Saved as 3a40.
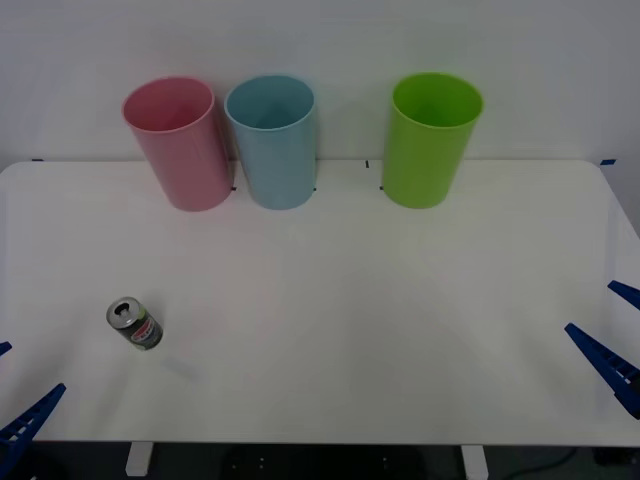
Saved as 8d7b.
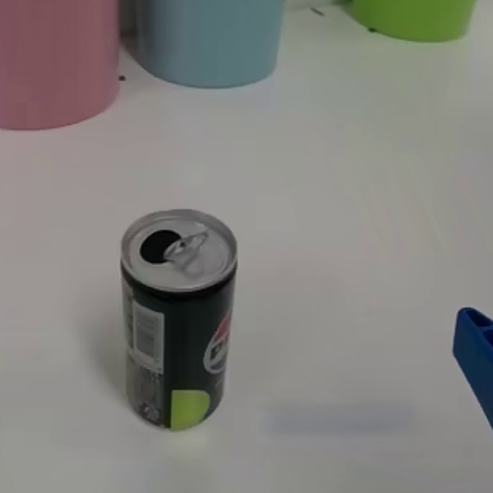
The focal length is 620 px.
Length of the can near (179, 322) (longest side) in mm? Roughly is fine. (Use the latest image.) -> 112
